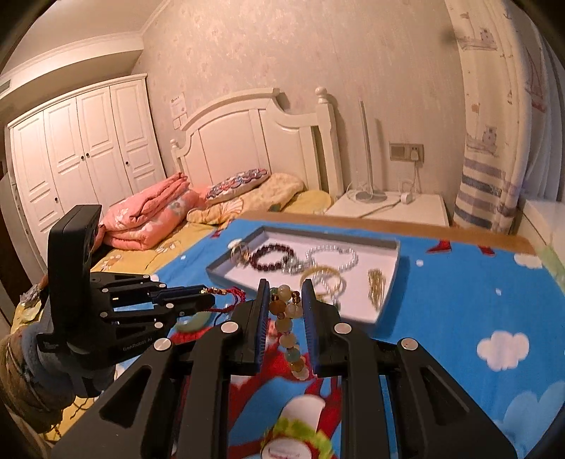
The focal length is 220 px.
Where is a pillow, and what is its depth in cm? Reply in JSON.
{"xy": [242, 182], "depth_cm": 108.9}
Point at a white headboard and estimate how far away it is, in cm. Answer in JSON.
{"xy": [242, 131], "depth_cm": 129.1}
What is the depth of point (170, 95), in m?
1.55
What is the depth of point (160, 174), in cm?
211.3
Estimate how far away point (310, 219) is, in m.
0.54
